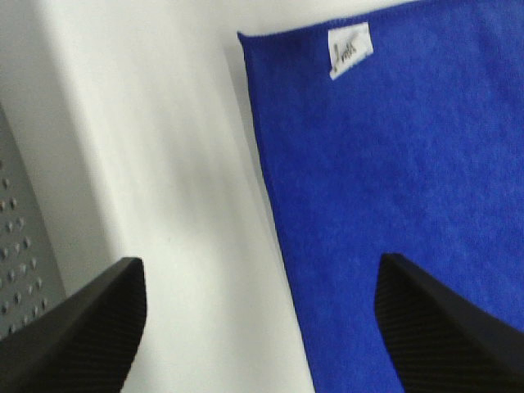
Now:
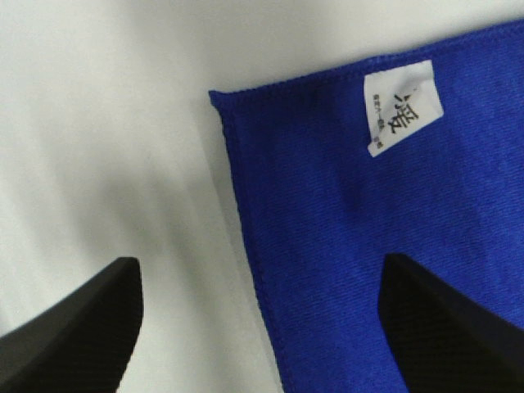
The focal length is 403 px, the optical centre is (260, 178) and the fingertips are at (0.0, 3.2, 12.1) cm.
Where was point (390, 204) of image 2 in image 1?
[346, 115]
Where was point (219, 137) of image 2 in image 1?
[241, 64]
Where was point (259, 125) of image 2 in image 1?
[265, 58]
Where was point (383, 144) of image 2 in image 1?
[338, 69]
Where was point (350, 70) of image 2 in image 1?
[319, 27]
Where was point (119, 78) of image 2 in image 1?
[182, 26]
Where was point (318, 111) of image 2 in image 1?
[300, 52]
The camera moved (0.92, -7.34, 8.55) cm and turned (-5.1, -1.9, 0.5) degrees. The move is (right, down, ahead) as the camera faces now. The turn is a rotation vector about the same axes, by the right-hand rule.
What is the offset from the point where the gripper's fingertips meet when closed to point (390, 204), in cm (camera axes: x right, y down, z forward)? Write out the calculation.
Match in image 1: (346, 115)
Lens distortion: small
Without the rotation = (346, 115) rotated by (5.1, 1.9, -0.5) degrees = (361, 76)
Parallax in y = 76 - 204 = -128 px
Pixels from centre = 76 - 178 = -102 px
Depth = (focal length × move down - pixels from centre × move ahead) / parallax = (403 × (-7.34) - (-102) × 8.55) / (-128) = (-2958.02 - (-872.1)) / (-128) = -2085.92 / (-128) = 16.3 cm
Right of the camera = (x - centre x) × depth / focal length = (390 - 260) × 16.3 / 403 = 5.3 cm
Down from the camera = (y - centre y) × depth / focal length = (204 - 178) × 16.3 / 403 = 1.1 cm
Offset = (right, down, depth) - fingertips = (5.3, 1.1, 16.3) - (0.0, 3.2, 12.1) = (5.3, -2.1, 4.2) cm
Between the fingers? no
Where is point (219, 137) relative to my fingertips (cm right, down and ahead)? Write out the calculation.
Match in image 1: (241, 64)
Lens distortion: small
Without the rotation = (241, 64) rotated by (5.1, 1.9, -0.5) degrees = (253, 24)
Parallax in y = 24 - 137 = -113 px
Pixels from centre = 24 - 178 = -154 px
Depth = (focal length × move down - pixels from centre × move ahead) / parallax = (403 × (-7.34) - (-154) × 8.55) / (-113) = (-2958.02 - (-1316.7)) / (-113) = -1641.32 / (-113) = 14.5 cm
Right of the camera = (x - centre x) × depth / focal length = (219 - 260) × 14.5 / 403 = -1.5 cm
Down from the camera = (y - centre y) × depth / focal length = (137 - 178) × 14.5 / 403 = -1.5 cm
Offset = (right, down, depth) - fingertips = (-1.5, -1.5, 14.5) - (0.0, 3.2, 12.1) = (-1.5, -4.7, 2.4) cm
Between the fingers? no
